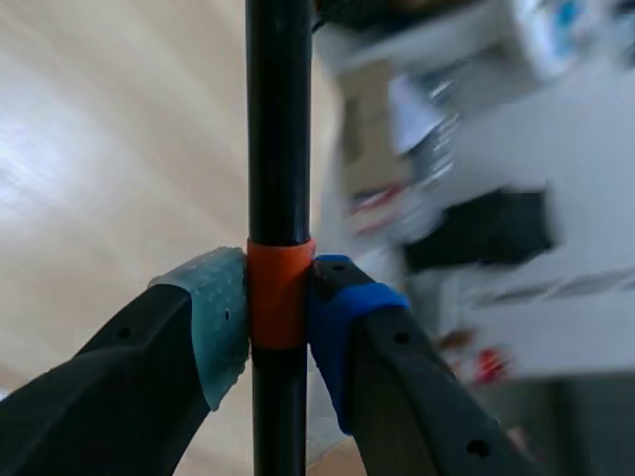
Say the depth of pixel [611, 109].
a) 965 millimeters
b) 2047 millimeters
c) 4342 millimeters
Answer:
b) 2047 millimeters
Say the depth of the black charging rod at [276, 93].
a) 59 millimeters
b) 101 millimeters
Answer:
b) 101 millimeters
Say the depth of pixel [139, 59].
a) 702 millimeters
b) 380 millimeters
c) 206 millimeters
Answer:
b) 380 millimeters
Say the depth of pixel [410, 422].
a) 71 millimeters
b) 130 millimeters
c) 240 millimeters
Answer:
a) 71 millimeters
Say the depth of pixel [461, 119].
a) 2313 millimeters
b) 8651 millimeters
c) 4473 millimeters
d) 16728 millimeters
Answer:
a) 2313 millimeters
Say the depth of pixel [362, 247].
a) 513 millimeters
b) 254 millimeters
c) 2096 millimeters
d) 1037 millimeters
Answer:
c) 2096 millimeters
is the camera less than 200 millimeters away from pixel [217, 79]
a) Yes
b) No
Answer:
b) No
